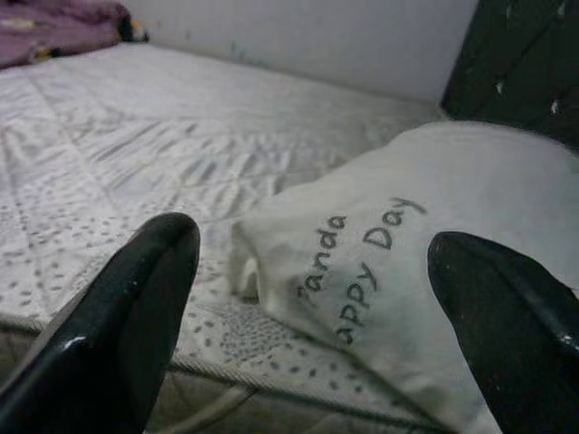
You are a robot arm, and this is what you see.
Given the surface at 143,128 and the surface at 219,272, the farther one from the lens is the surface at 143,128.
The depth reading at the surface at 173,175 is 22.8 inches.
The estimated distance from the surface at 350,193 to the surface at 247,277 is 5.1 inches.
